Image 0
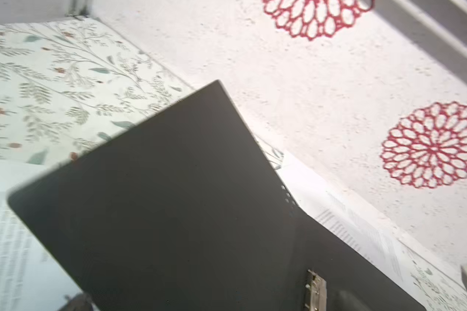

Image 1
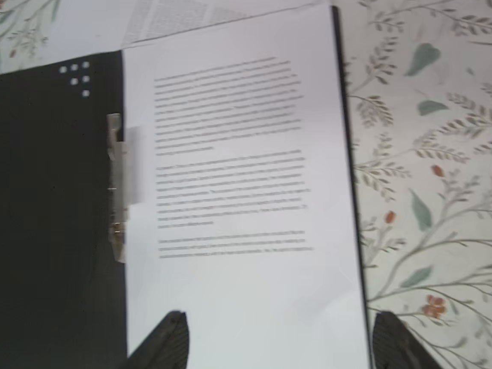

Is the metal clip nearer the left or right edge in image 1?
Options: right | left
left
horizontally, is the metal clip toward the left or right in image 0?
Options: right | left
right
